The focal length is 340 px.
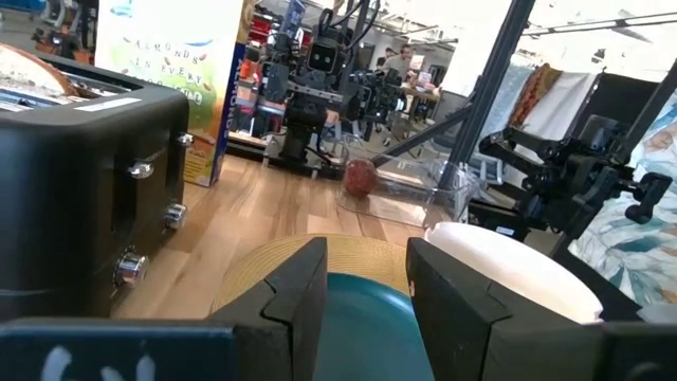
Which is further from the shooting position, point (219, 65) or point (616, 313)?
point (616, 313)

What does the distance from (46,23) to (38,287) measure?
6.093 metres

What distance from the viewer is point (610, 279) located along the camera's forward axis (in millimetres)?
2058

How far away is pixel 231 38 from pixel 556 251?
265.7 centimetres

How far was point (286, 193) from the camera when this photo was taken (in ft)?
2.072

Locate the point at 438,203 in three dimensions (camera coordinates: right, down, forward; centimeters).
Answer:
(22.4, 2.4, 78.6)

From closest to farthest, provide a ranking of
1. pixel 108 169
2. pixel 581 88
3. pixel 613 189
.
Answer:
pixel 108 169, pixel 613 189, pixel 581 88

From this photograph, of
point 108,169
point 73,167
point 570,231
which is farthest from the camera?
point 570,231

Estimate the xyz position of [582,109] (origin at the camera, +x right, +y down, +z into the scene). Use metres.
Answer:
(2.470, -0.857, 3.468)

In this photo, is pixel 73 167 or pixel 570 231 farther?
pixel 570 231

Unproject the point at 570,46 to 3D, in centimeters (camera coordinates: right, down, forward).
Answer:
(289.4, -185.5, 426.4)

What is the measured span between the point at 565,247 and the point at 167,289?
2709 mm

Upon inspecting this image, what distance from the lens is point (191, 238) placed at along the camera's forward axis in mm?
419

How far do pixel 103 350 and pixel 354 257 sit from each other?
0.451 meters

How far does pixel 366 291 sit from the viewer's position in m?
0.376

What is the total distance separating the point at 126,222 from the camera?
26.7 centimetres

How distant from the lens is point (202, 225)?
451 mm

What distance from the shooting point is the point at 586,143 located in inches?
29.15

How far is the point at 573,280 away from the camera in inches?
14.88

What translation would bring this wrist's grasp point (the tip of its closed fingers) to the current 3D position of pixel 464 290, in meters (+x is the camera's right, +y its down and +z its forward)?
(0.016, 0.001, -0.038)

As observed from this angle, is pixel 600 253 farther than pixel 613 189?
Yes

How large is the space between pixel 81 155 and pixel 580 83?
4796 mm

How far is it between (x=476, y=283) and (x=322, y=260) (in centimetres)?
3.7

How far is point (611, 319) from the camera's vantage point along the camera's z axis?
2.011 meters

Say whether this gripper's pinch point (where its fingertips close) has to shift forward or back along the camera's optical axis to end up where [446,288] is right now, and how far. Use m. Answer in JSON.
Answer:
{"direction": "back", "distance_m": 0.033}

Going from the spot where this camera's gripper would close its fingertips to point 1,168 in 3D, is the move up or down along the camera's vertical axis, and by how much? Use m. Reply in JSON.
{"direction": "up", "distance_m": 0.032}

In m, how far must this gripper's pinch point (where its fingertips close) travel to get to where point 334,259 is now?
0.358
